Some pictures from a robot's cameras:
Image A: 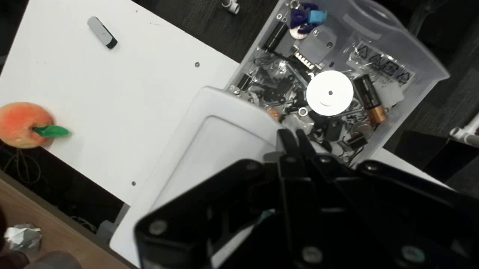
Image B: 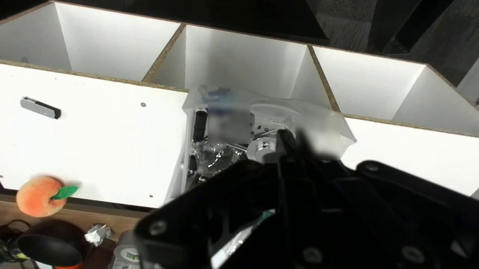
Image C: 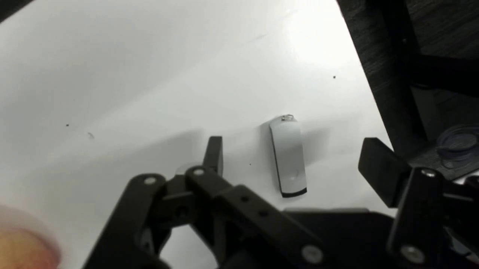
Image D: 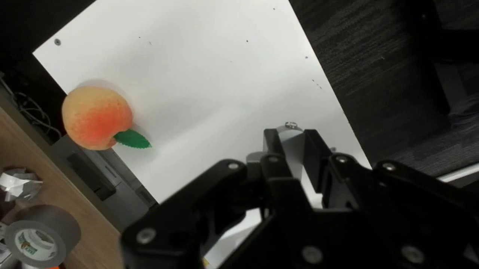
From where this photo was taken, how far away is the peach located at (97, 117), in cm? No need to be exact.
30
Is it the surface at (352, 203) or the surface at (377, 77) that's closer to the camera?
surface at (352, 203)
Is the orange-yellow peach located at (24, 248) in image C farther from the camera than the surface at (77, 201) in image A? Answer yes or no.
No.
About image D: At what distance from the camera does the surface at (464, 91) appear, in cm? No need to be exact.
102
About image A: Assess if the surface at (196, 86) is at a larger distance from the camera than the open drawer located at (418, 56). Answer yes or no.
Yes.
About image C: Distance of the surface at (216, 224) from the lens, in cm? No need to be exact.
10
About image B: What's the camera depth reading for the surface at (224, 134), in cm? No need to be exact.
30
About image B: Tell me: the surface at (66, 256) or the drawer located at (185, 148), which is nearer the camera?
drawer located at (185, 148)
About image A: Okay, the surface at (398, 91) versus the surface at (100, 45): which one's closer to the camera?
surface at (398, 91)
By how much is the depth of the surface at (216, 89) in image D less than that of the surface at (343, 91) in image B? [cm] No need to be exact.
41
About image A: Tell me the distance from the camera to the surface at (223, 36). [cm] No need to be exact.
124
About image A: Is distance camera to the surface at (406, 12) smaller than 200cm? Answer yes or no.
Yes.
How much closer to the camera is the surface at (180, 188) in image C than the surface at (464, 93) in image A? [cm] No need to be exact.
99
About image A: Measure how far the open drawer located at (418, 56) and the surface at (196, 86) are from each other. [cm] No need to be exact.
29
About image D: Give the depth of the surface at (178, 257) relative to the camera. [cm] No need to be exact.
8
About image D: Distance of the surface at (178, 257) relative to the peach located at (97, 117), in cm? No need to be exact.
26
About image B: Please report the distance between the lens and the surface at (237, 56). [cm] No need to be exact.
71
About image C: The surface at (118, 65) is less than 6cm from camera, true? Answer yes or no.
No.
